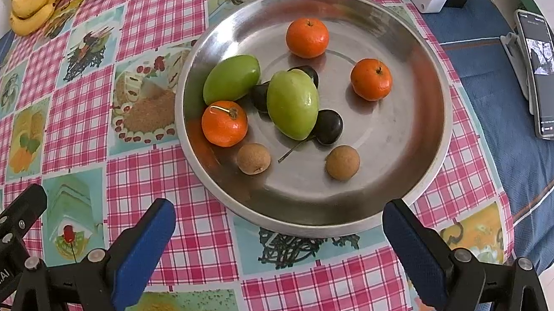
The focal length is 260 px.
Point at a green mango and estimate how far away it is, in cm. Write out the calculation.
Location: (235, 75)
Opposite edges: (204, 83), (260, 74)
Size in the image = sqrt((260 - 204)^2 + (83 - 74)^2) = 57 px
Actual size ≈ 4.8 cm
Distance from the camera = focal length * actual size / size in the image = 260 * 4.8 / 57 = 21.9 cm
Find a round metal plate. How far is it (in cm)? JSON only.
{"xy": [401, 134], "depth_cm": 20.8}
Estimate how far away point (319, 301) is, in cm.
16.0
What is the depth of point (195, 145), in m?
0.189
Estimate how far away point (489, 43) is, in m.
0.245
